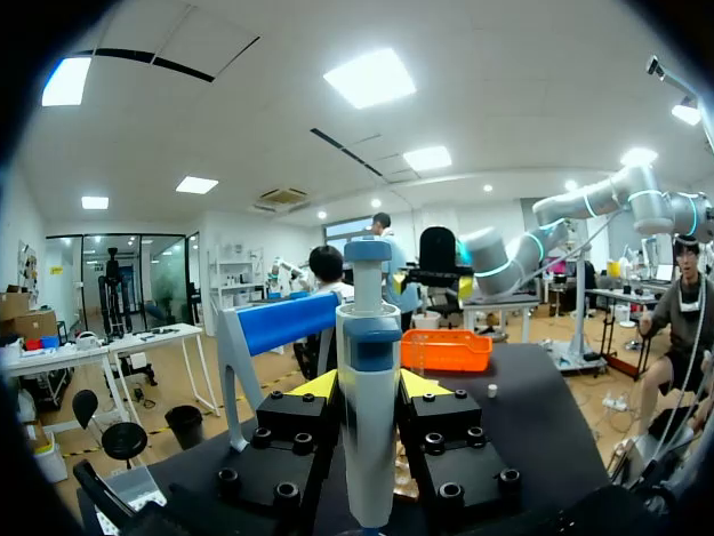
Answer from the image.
Operator: Work out how far the spot at pixel x=575, y=272 is from the camera's viewpoint. Give it in metres.
Robot: 3.51 metres.
Operator: distance camera the spot at pixel x=301, y=125
Give it in metres.
Robot: 2.19 metres.
Operator: What's the camera's distance to the spot at pixel x=206, y=312 (metres)?
Robot: 4.23 metres.
Operator: Need depth of the spot at pixel x=487, y=120 from the camera. Give it in metres.
Robot: 2.06 metres.
Operator: The spot at pixel x=536, y=177 is how far from the camera (metres)?
Robot: 3.23 metres.
